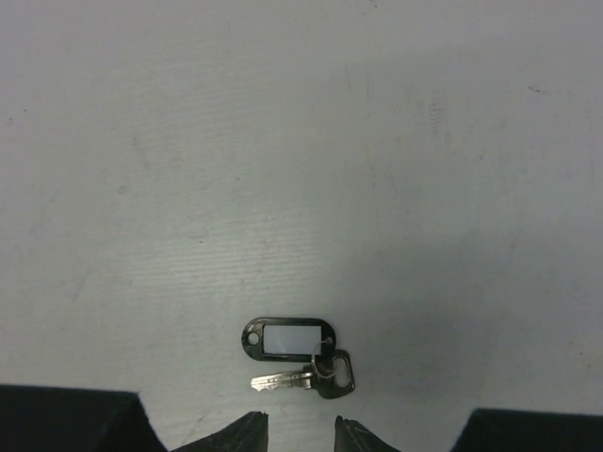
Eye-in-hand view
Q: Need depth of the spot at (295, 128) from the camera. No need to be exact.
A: 18 cm.
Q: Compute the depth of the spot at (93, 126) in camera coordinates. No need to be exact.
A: 19 cm.
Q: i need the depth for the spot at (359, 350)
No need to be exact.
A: 18 cm.
